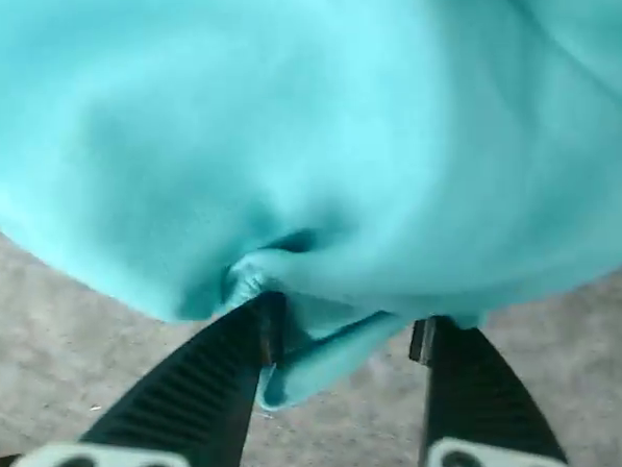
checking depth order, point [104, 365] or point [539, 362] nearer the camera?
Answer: Point [539, 362].
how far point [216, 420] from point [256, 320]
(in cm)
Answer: About 3.0 cm.
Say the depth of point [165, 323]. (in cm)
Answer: About 14.3 cm.
